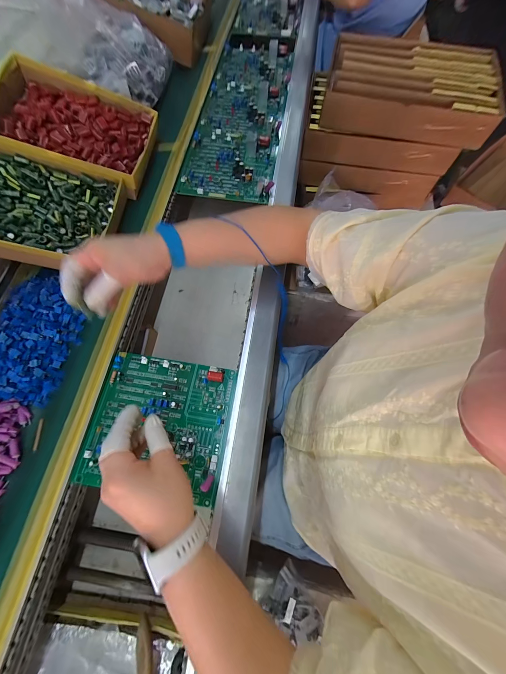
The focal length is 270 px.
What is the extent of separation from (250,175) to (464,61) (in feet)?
1.93

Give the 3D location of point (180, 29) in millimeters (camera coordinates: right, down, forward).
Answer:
(-166, -700, 613)

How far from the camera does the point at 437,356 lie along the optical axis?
0.23 m

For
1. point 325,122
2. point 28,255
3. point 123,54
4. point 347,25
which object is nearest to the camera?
point 28,255

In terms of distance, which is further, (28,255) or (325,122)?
(325,122)

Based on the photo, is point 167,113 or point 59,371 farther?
point 167,113

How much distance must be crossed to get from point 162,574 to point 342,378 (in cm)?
24.6

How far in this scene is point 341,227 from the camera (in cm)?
32.5

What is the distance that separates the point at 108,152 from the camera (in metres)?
0.50

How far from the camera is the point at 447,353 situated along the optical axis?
0.724ft

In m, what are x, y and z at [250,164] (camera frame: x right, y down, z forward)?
(-0.006, -0.356, 0.554)

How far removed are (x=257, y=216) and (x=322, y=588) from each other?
0.62 m

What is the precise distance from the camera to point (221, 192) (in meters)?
0.53

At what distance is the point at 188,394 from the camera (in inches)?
15.30

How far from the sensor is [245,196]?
522 mm

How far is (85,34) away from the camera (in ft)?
1.62

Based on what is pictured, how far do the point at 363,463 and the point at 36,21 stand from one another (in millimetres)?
913

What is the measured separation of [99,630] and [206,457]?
269mm

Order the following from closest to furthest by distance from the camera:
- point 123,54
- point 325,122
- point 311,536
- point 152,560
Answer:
point 152,560 → point 311,536 → point 123,54 → point 325,122

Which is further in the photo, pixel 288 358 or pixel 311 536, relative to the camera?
pixel 288 358

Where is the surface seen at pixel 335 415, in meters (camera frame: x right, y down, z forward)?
(0.092, 0.089, 0.303)

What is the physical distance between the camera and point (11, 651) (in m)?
0.29

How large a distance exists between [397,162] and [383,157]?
0.04 m
